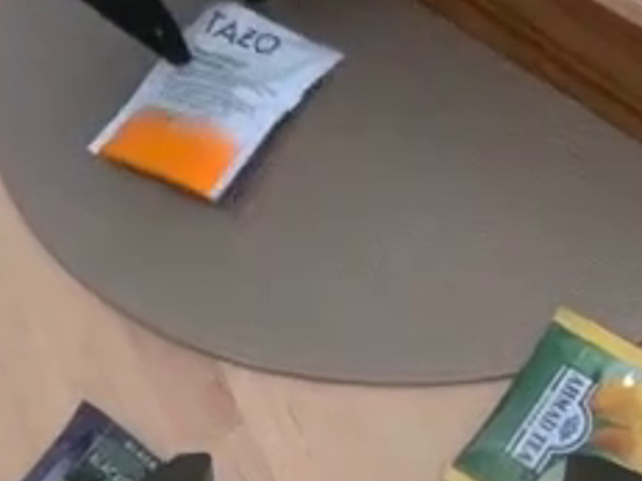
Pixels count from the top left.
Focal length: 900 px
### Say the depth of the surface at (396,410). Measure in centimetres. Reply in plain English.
The surface at (396,410) appears at a camera distance of 27.6 cm.

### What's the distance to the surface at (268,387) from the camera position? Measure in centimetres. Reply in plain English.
Along the camera's viewing axis, the surface at (268,387) is 28.8 cm out.

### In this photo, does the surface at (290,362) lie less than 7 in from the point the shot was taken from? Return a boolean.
False

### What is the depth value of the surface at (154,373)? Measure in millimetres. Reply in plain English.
The z-distance from the camera to the surface at (154,373) is 299 mm.

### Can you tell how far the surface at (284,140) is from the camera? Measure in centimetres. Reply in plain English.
From the lens, the surface at (284,140) is about 33.9 cm away.

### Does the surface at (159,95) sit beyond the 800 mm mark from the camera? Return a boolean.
False

